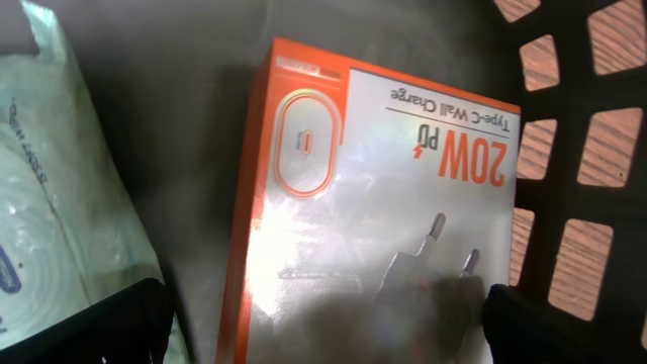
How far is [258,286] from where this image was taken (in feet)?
0.242

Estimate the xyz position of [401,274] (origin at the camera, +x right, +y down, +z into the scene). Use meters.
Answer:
(0.021, 0.025, 0.089)

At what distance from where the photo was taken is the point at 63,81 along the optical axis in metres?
0.097

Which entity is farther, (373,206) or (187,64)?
(187,64)

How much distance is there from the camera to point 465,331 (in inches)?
3.80

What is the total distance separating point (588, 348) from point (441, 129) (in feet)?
0.189

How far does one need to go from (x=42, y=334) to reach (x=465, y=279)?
101 mm

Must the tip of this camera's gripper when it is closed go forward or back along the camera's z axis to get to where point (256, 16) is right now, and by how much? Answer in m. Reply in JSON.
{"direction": "forward", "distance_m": 0.023}

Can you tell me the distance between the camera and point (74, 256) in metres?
0.093

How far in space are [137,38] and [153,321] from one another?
8.9 centimetres

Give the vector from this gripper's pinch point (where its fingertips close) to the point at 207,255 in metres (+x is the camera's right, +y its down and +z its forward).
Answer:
(-0.041, -0.008, 0.023)

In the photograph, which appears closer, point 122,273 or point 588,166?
point 122,273

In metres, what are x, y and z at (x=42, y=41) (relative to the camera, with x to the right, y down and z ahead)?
(-0.085, -0.042, 0.097)

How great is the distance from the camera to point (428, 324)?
9.2 cm

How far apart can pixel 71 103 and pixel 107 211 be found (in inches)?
1.34

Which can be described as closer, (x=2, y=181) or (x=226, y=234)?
(x=2, y=181)

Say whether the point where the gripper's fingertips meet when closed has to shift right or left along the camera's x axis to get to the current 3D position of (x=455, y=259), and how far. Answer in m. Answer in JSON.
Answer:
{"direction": "right", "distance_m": 0.038}

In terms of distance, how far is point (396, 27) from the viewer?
134 mm

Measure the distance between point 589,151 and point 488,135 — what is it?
0.409 feet

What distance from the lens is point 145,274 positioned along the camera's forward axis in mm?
104

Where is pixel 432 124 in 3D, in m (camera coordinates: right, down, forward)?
(0.030, -0.016, 0.091)

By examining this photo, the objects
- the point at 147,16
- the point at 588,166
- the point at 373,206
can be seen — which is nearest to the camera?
the point at 373,206

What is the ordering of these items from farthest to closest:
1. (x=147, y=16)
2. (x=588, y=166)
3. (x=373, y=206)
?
1. (x=588, y=166)
2. (x=147, y=16)
3. (x=373, y=206)

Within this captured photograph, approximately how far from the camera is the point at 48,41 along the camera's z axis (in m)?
0.098

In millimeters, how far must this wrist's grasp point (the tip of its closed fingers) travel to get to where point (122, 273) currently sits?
62

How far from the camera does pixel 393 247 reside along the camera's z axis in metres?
0.088

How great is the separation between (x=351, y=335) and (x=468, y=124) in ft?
0.219
